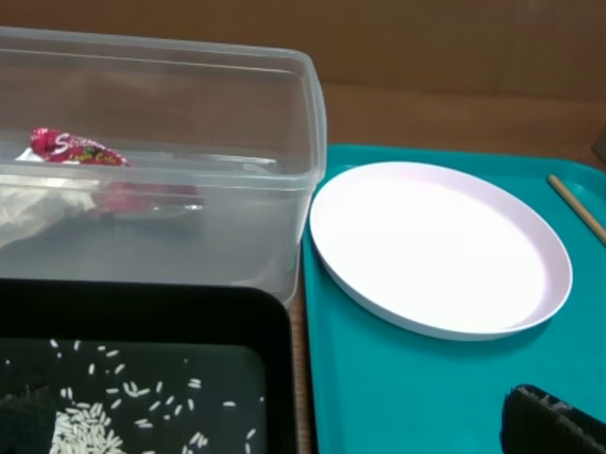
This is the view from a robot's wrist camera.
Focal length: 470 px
I want to know the distance between the gripper fingertips and the small plate near (441, 252). 284 millimeters.
For this frame, decide whether the end effector is aligned with the black tray near (187, 331) to within 50 millimeters. No.
